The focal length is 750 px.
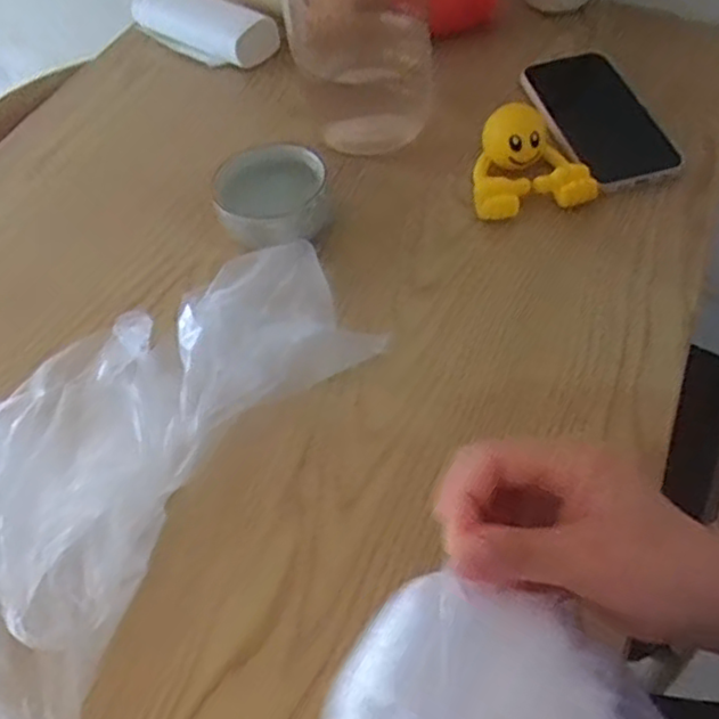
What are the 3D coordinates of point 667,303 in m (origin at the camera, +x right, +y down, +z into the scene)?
(0.211, -0.038, 0.504)

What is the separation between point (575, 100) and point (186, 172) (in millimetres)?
340

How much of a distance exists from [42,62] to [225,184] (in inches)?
30.88

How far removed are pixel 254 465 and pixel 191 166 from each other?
294 mm

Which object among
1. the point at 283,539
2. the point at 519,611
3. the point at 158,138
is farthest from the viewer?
the point at 158,138

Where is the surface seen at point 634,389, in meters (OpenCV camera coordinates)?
(0.170, 0.018, 0.459)

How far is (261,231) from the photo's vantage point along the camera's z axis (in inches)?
20.18

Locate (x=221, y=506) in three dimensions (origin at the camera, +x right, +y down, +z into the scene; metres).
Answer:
(-0.080, 0.086, 0.451)

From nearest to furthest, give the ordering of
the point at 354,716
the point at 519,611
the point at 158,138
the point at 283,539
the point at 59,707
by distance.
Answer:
the point at 354,716, the point at 519,611, the point at 59,707, the point at 283,539, the point at 158,138

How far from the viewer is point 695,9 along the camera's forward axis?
2.651 feet

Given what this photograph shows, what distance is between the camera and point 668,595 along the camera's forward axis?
28.8 cm

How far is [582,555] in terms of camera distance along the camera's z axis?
0.287 m

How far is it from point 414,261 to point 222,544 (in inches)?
9.21

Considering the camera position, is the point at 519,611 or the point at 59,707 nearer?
the point at 519,611

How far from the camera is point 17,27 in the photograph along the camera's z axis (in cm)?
110.9

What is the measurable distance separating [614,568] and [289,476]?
21.2 cm

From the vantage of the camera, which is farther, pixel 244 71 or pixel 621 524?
pixel 244 71

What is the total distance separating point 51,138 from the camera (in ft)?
2.143

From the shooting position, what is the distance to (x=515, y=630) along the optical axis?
27.3 cm

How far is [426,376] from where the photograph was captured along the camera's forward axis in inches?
18.35

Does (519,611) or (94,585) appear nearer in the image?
(519,611)

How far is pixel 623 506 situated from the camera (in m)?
0.291

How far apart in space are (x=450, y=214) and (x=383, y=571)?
27.9 cm
